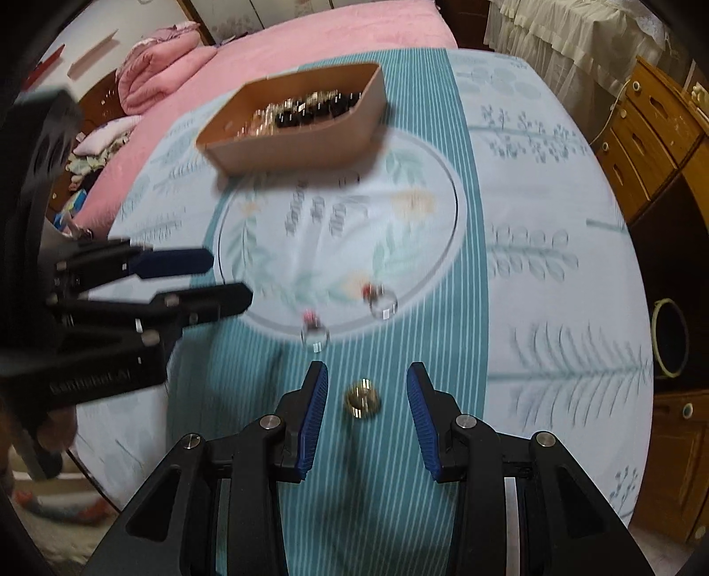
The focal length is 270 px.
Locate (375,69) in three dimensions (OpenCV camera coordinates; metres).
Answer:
(0.012, -0.280, 0.237)

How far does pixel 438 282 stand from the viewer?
7.33 inches

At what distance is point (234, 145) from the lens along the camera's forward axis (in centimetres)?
22.2

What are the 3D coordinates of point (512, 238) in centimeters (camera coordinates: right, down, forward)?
(11.5, -5.0, 18.6)

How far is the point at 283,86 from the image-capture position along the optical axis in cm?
28.5

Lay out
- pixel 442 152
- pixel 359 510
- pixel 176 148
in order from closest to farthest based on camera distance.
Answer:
pixel 359 510, pixel 442 152, pixel 176 148

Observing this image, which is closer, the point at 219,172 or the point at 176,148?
the point at 219,172

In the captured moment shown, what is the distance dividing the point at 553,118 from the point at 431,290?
29.8cm

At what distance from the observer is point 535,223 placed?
0.610ft

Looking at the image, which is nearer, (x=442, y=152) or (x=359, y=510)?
(x=359, y=510)

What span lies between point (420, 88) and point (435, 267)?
27.1 centimetres

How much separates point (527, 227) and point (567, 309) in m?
0.073

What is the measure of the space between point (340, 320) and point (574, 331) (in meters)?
0.173

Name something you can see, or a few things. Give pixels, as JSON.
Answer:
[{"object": "pink blanket", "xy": [309, 48]}, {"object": "bundled quilt", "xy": [155, 67]}]

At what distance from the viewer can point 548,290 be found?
168 millimetres

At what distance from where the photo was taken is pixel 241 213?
249 mm

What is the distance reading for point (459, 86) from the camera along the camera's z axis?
0.262 meters

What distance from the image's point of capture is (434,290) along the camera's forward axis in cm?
18.5
